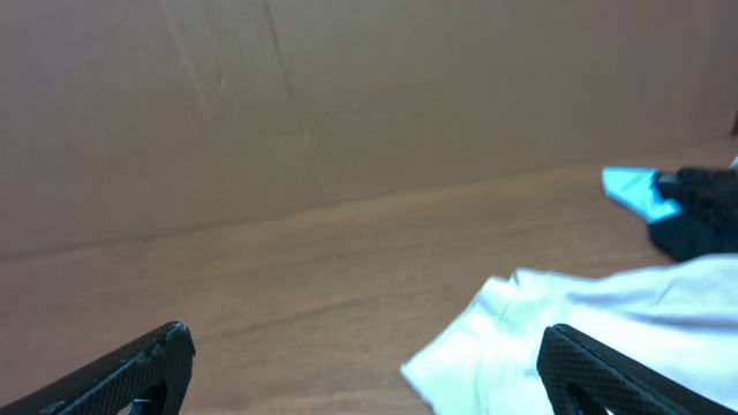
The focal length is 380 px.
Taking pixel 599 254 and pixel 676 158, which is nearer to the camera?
pixel 599 254

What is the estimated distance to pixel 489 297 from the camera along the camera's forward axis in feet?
1.115

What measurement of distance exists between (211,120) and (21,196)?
1.303 feet

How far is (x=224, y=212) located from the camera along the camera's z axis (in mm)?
668

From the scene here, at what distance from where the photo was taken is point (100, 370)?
0.066 metres

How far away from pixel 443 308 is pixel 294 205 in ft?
1.176

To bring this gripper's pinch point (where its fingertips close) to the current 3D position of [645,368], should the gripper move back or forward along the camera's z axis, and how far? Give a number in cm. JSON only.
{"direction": "back", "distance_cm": 2.6}

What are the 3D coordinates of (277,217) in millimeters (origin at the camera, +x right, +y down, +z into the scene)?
(-155, 20, 658)

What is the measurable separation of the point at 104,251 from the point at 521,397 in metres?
0.718

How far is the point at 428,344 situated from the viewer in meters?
0.346

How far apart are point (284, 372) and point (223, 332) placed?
0.107 metres

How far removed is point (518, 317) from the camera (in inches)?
12.76

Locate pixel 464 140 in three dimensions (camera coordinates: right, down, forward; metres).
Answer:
(0.157, -0.105, 0.596)

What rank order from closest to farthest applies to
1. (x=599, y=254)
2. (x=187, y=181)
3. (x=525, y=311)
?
(x=525, y=311), (x=599, y=254), (x=187, y=181)

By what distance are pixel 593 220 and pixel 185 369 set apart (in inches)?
19.38

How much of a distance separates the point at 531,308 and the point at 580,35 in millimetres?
416

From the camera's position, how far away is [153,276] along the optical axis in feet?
1.846

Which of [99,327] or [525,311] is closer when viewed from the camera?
[525,311]

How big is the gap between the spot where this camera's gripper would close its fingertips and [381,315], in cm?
30.8

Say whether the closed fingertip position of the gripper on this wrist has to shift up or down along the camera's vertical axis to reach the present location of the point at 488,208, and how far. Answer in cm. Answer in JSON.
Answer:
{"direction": "up", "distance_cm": 3.2}

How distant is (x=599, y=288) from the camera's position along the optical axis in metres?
0.324

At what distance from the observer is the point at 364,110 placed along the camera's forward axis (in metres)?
0.578

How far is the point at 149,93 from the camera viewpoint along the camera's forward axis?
57.2 centimetres

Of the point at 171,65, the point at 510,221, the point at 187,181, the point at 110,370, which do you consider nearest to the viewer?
the point at 110,370

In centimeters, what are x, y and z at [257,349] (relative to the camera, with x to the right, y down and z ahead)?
(-11.1, 14.8, 38.2)

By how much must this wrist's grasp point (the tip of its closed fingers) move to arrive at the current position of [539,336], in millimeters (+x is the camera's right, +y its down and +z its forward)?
(147, 75, 219)

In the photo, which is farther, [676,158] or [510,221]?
[676,158]
